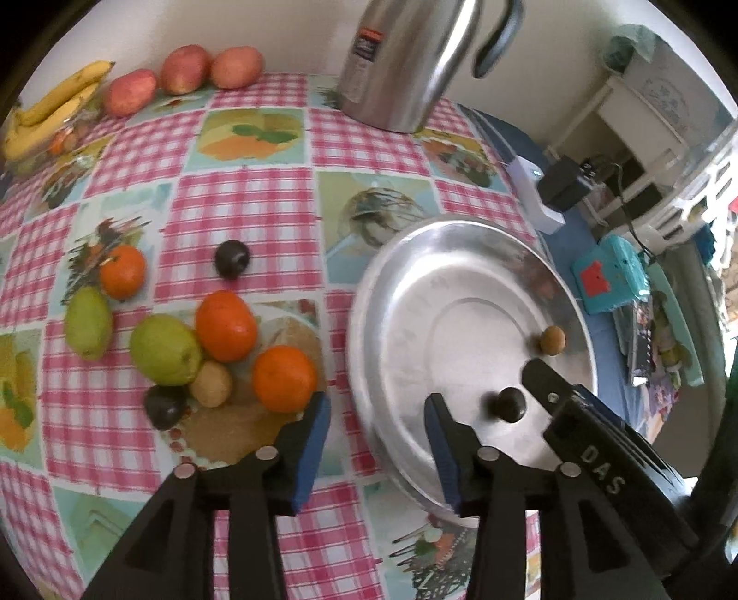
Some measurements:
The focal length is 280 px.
camera-to-spot at pixel column 433, row 221 distance: 7.7 inches
the spot at pixel column 481, row 357 camera range: 8.3 inches
the spot at pixel column 562, row 428 → the spot at pixel column 330, row 294 length: 6.2 inches
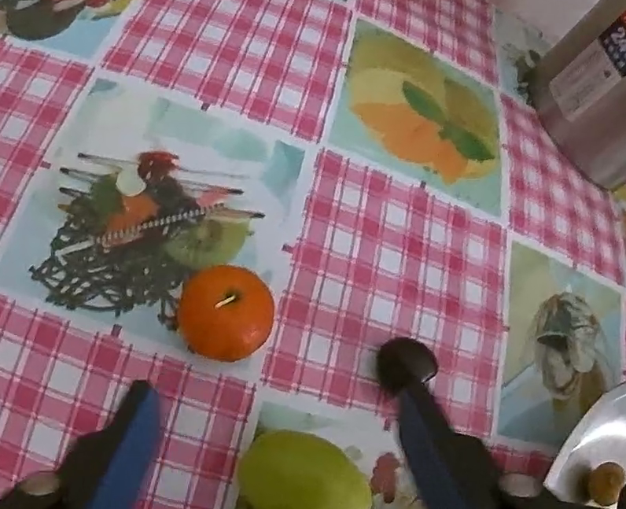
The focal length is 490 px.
camera-to-spot at pixel column 279, row 252 distance: 8.6 inches
the spot at pixel column 46, row 231 camera range: 7.2 inches
the spot at pixel column 31, row 232 → the spot at pixel column 526, row 201 length: 11.1 inches
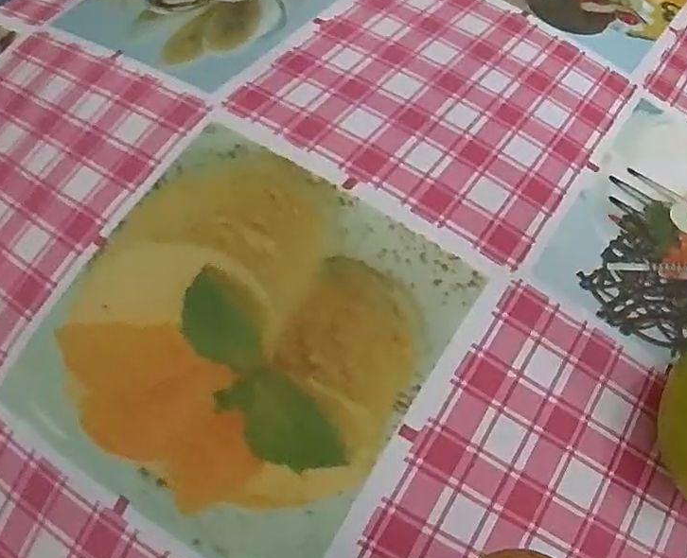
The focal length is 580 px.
camera-to-spot at pixel column 13, row 410 distance: 6.2 inches
the spot at pixel column 262, row 174 camera range: 7.7 inches
the spot at pixel column 382, row 141 → the spot at pixel column 671, row 271 length: 4.5 inches
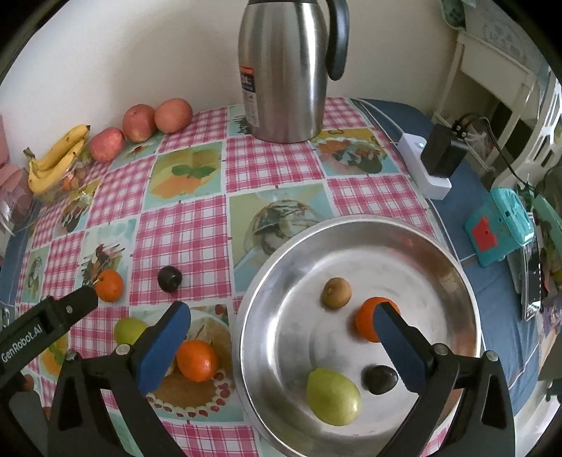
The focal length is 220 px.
camera-to-spot at pixel column 446, row 187 distance: 8.9 inches
the spot at pixel column 344, row 374 camera range: 6.2 inches
the spot at pixel column 344, row 374 → the spot at pixel column 421, row 293 length: 4.5 inches
